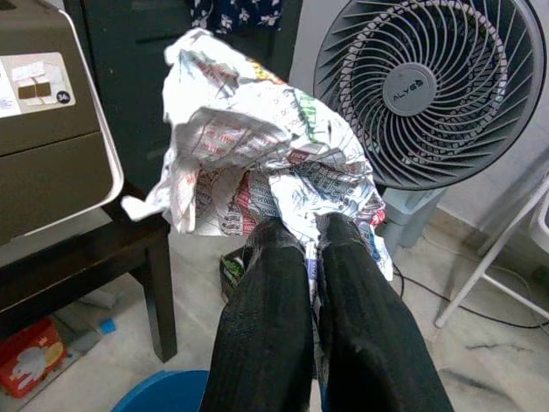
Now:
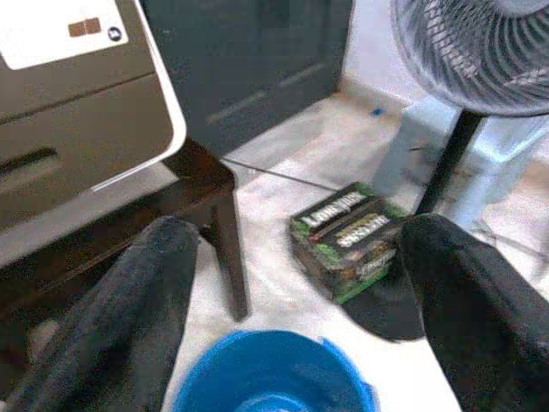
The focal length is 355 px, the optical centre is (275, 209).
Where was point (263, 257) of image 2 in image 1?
[193, 295]
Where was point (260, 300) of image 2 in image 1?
[188, 338]
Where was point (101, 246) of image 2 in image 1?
[26, 288]
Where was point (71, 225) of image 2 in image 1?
out of view
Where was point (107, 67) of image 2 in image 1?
[53, 125]
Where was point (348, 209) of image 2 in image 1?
hidden
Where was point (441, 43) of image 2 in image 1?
[351, 124]
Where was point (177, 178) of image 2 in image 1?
[111, 221]
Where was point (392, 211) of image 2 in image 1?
hidden
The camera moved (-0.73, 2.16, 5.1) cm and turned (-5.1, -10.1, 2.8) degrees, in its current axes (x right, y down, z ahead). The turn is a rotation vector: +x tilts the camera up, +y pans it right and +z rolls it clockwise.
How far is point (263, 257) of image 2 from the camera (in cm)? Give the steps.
Same point in image 1: (193, 295)
Lens distortion: small
With the camera's turn undone = (193, 295) rotated by (5.1, 10.1, -2.8) degrees = (261, 263)
Shift in y = 263 - 257 = 6 px, too small to triangulate
Depth ~ 91.9 cm
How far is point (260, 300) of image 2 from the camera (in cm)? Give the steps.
Same point in image 1: (188, 338)
Lens distortion: small
With the camera's turn undone = (188, 338) rotated by (5.1, 10.1, -2.8) degrees = (259, 303)
Shift in y = 303 - 300 = 3 px, too small to triangulate
Depth ~ 84.3 cm
